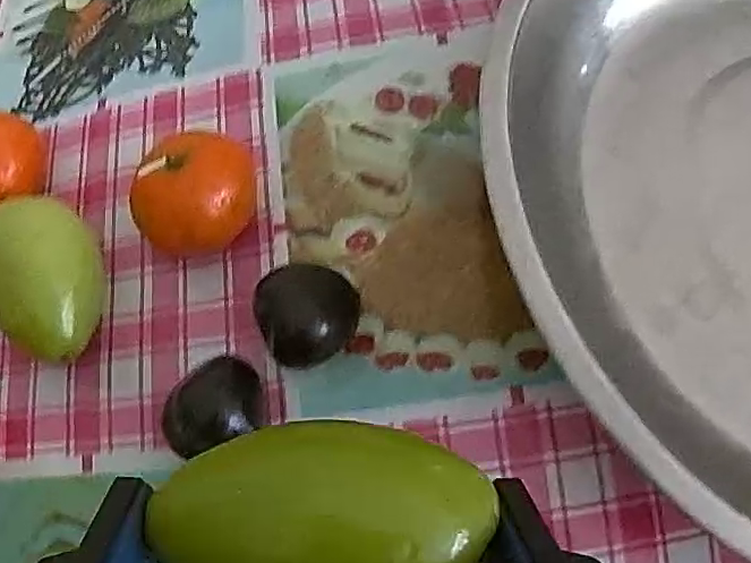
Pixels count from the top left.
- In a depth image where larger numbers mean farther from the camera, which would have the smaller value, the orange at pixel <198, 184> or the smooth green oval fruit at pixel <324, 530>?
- the smooth green oval fruit
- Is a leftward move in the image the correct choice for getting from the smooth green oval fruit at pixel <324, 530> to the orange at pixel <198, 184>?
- yes
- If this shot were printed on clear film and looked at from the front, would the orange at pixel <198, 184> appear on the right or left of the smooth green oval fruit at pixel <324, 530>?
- left
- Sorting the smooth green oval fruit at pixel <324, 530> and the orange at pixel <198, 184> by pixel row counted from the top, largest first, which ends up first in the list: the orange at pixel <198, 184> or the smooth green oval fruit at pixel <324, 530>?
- the smooth green oval fruit
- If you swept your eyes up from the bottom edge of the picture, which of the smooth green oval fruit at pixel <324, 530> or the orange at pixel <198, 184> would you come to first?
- the smooth green oval fruit
